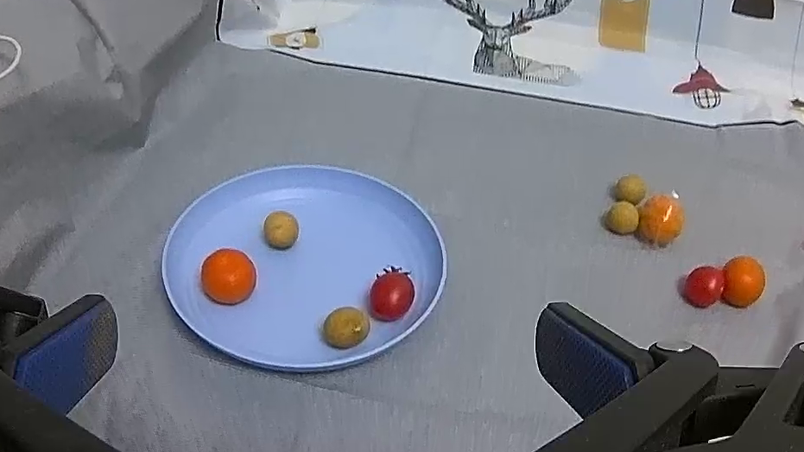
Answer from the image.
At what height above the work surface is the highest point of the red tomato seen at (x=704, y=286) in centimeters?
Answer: 1.9 cm
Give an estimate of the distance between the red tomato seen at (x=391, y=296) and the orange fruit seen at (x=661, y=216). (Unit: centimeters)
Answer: 23.1 cm
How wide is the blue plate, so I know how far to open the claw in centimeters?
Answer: 19.5 cm
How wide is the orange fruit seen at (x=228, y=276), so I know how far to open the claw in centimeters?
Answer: 3.8 cm
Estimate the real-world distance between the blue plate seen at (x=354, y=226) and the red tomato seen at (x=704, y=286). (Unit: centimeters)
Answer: 27.1 cm
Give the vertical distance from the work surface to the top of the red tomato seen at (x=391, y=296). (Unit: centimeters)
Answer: 2.5 cm
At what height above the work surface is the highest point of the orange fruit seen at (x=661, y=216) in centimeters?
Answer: 2.8 cm
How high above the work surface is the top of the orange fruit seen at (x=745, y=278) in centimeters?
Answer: 2.6 cm
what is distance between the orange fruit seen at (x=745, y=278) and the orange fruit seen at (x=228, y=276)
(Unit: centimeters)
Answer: 37.7 cm
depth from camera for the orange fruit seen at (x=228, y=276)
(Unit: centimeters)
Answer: 42.2 cm
